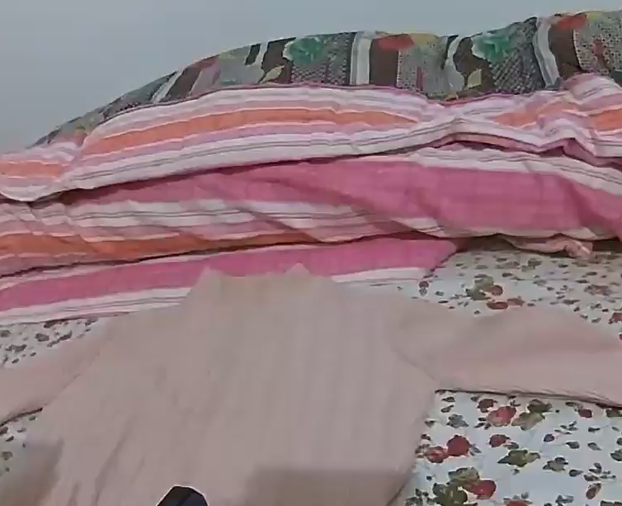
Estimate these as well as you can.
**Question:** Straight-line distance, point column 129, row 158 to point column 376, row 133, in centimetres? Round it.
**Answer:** ~32 cm.

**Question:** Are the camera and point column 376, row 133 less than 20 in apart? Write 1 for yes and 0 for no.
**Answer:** 0

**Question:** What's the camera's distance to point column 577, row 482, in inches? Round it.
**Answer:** ~10 in.

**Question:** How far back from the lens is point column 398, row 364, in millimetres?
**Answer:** ~413 mm.

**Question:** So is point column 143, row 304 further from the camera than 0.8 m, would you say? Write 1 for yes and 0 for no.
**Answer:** 0

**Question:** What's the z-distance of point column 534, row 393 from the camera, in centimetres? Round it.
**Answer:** ~35 cm.

